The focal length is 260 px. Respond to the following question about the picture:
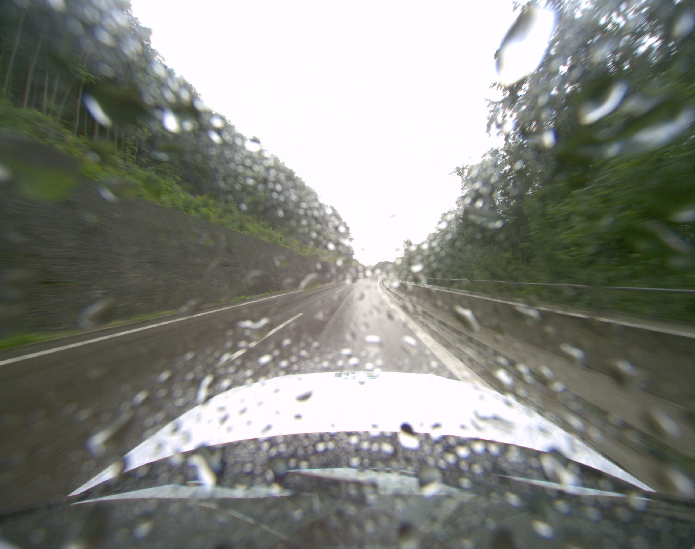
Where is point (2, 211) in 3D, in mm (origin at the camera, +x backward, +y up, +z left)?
(-6576, 1528, 8851)

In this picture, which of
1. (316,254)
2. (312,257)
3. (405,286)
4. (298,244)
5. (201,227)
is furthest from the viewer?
(316,254)

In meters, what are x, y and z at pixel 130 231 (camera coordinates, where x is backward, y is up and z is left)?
(-10.28, 1.62, 8.75)

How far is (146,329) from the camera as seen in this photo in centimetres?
767

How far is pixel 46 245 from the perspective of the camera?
7209 millimetres

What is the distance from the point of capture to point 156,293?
10.4 metres

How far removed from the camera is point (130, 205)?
10786mm

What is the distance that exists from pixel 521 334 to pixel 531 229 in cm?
920

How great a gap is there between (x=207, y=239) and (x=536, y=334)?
16.7 meters

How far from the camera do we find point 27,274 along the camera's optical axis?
662 centimetres

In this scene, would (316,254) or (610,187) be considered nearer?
(610,187)

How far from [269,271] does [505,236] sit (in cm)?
3234

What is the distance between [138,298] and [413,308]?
10.7 m

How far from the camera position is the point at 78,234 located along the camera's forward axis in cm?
830

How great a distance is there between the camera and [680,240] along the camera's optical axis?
603 cm

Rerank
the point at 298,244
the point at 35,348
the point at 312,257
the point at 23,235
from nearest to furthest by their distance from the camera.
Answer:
the point at 35,348 < the point at 23,235 < the point at 312,257 < the point at 298,244

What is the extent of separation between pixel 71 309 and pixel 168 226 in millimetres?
6438

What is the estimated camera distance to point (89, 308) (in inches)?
305

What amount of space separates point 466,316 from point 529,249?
26.8 ft

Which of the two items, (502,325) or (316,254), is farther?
(316,254)

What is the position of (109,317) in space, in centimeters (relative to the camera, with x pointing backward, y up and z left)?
(-819, -138, 766)

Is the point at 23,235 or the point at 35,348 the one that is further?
the point at 23,235

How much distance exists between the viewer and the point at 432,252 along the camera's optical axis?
24929mm
